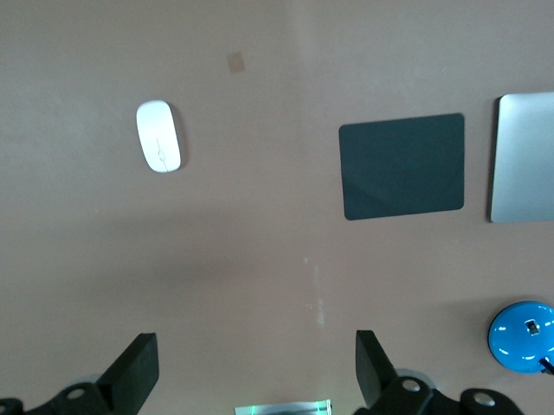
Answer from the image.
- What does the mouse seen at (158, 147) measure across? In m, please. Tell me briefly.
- The span of the mouse seen at (158, 147) from edge to edge is 0.062 m.
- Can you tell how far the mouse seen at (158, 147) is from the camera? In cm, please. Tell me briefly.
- The mouse seen at (158, 147) has a depth from the camera of 55.0 cm.
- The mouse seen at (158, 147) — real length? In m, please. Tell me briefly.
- End to end, the mouse seen at (158, 147) spans about 0.116 m.
